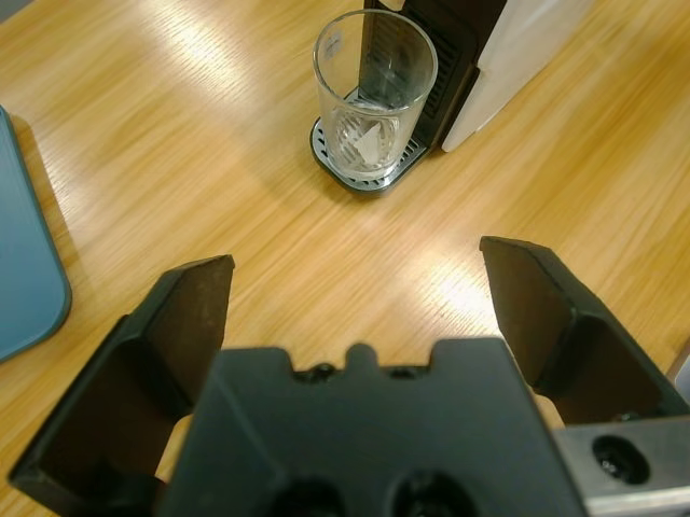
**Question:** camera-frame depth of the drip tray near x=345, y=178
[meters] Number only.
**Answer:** 0.261

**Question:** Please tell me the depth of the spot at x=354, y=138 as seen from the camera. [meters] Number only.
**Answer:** 0.211

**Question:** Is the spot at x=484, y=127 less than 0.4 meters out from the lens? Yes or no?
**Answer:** yes

